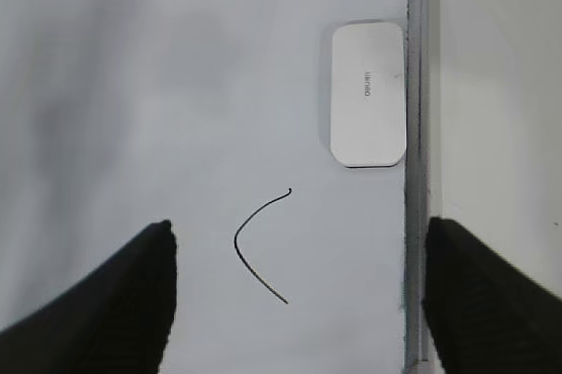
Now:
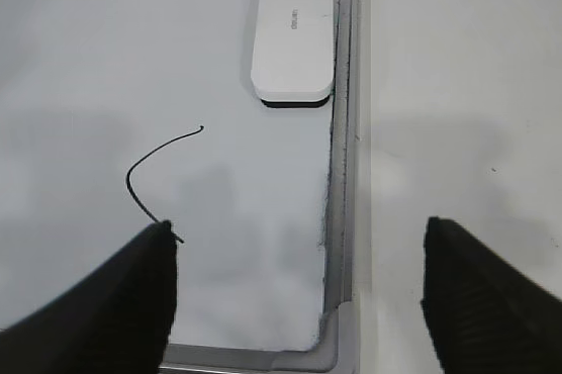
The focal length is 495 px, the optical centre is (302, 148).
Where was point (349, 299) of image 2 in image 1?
[426, 359]
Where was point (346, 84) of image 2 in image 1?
[417, 141]
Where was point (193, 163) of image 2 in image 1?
[287, 225]
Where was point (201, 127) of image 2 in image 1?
[290, 190]
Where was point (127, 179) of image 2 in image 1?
[235, 244]
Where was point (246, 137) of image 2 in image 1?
[329, 199]
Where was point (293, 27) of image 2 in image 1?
[367, 94]
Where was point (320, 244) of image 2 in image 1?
[400, 306]
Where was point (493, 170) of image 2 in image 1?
[555, 231]
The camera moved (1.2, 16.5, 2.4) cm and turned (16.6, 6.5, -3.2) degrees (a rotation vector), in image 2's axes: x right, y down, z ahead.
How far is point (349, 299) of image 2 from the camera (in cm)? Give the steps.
In image 1: (426, 359)
Lens distortion: small
Corrected for the turn = (426, 359) rotated by (-16.6, -6.5, 3.2) degrees = (367, 558)
Parallax in y = 558 - 299 = 259 px
Pixels from centre = 558 - 148 = 410 px
Depth = (focal length · move down - pixels from centre · move ahead) / parallax = (495 · 16.5 - 410 · 2.4) / 259 = (8167.5 - 984) / 259 = 7183.5 / 259 = 27.7 cm
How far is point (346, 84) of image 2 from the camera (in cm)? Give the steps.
In image 1: (417, 141)
Lens distortion: small
Corrected for the turn = (417, 141) rotated by (-16.6, -6.5, 3.2) degrees = (358, 292)
Parallax in y = 292 - 84 = 208 px
Pixels from centre = 292 - 148 = 144 px
Depth = (focal length · move down - pixels from centre · move ahead) / parallax = (495 · 16.5 - 144 · 2.4) / 208 = (8167.5 - 345.6) / 208 = 7821.9 / 208 = 37.6 cm
